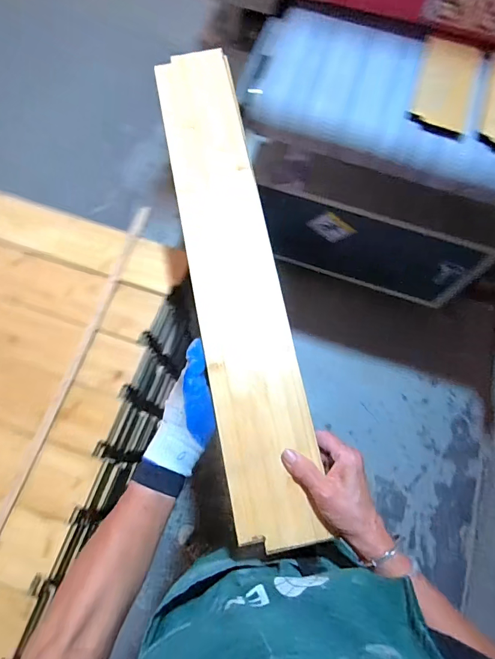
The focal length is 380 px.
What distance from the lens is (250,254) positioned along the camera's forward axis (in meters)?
0.533

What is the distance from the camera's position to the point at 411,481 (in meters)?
1.398

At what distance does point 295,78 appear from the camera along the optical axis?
83.4 cm

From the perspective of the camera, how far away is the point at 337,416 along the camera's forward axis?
155.6cm

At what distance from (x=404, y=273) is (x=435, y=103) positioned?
69.4cm

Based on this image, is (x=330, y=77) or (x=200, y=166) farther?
(x=330, y=77)

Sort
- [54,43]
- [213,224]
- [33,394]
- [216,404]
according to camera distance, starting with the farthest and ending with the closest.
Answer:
1. [54,43]
2. [33,394]
3. [213,224]
4. [216,404]

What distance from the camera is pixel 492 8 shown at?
0.811 metres

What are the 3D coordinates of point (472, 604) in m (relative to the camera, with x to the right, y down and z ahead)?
(0.748, 0.915, 1.267)

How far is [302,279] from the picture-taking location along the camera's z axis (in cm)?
156.5

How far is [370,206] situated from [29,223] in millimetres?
1032

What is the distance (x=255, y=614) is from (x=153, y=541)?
161 mm

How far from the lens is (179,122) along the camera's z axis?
58.7 cm

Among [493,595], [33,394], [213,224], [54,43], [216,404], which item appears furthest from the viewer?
[54,43]

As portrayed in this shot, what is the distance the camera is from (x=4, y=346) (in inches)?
30.69

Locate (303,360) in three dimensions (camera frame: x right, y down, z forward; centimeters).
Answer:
(23.1, 12.9, 158.8)

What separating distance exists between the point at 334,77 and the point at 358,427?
1.194 meters

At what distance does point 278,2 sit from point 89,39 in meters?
1.340

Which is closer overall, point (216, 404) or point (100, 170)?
point (216, 404)

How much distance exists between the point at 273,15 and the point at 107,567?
46.64 inches

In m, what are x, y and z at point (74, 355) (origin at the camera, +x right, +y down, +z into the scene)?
(-0.344, 0.052, 0.756)

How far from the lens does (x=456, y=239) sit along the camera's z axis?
1.275 metres

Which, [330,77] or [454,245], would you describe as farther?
[454,245]
